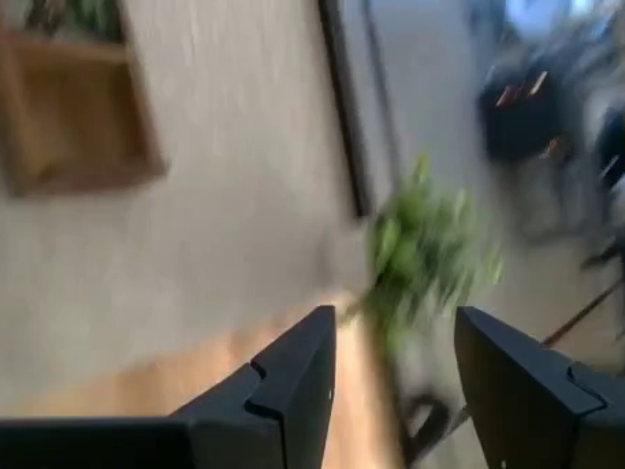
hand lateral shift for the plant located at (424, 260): right 1.7 inches
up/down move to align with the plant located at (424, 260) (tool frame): down 3.5 inches
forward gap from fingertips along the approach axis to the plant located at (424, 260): 10.3 inches
